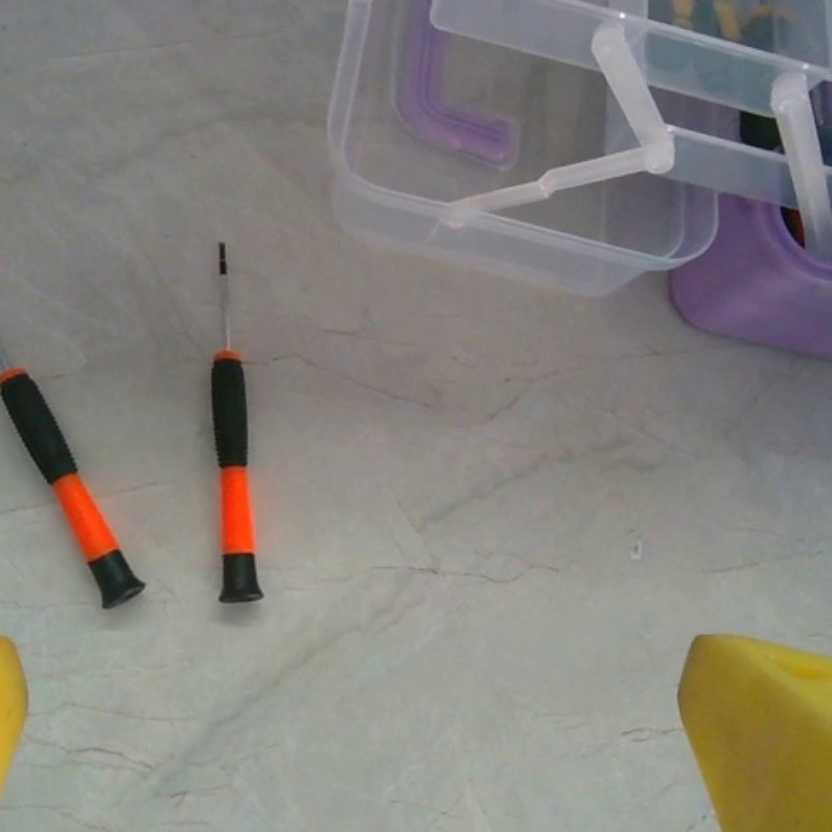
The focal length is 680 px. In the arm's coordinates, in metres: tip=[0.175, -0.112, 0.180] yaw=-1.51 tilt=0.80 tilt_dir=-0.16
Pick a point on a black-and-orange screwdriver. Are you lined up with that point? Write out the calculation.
Black-and-orange screwdriver: at (227, 377)
Where the gripper would land if lowered vertically: (254, 657)
Gap right in the picture ≈ -0.014 m
Gap up in the picture ≈ 0.103 m
Picture right, in the arm's axes = (cos(yaw), sin(yaw)) = (cos(-1.51), sin(-1.51)) = (0.061, -0.998)
Picture up, in the arm's axes = (-sin(yaw), cos(yaw)) = (0.998, 0.061)
Move = gap right × picture right + gap up × picture up = -0.014 × (0.061, -0.998) + 0.103 × (0.998, 0.061) = (0.102, 0.020) m
Target = tip + move = (0.175, -0.112) + (0.102, 0.020) = (0.277, -0.092) m
Length of the move = √(0.102² + 0.020²) = 0.104 m
Lined up (within 0.02 m)? 0.104 ≥ 0.02, so no
